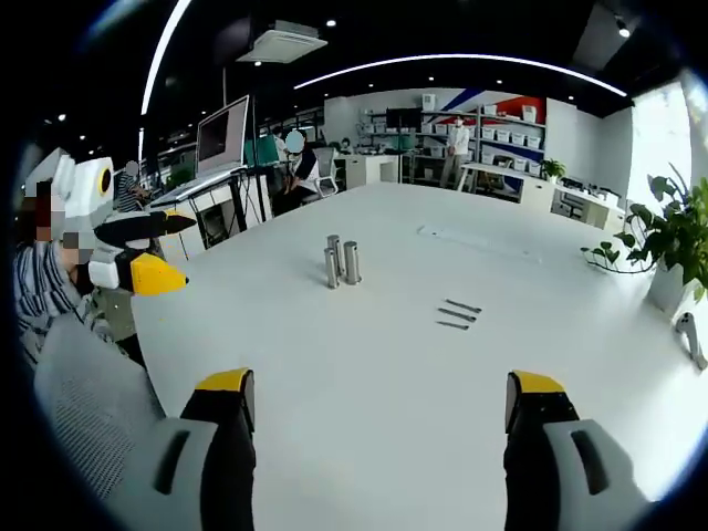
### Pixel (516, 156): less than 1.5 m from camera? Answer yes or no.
No

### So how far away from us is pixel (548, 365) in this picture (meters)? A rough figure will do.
0.20 m

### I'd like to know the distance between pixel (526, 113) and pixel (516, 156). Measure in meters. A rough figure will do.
1.06 m

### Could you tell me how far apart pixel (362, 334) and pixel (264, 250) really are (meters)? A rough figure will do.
0.33 m

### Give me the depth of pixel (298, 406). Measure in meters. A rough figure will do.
0.19 m

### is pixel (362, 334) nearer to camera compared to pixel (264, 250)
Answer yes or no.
Yes

